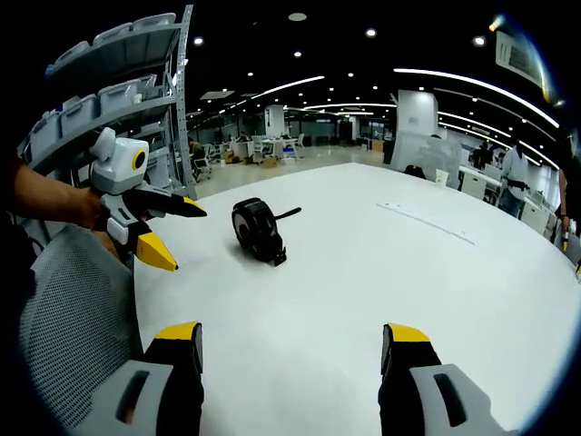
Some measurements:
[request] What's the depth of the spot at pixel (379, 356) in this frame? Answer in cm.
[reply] About 15 centimetres from the camera.
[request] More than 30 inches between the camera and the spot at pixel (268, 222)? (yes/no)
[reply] no
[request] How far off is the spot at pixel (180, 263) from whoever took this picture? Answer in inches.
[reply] About 11 inches.
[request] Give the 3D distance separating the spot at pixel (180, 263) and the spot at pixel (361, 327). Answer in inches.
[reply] About 12 inches.
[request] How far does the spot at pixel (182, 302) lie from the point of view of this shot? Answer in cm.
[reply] The depth is 21 centimetres.
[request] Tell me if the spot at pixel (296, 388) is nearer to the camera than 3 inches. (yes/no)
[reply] no
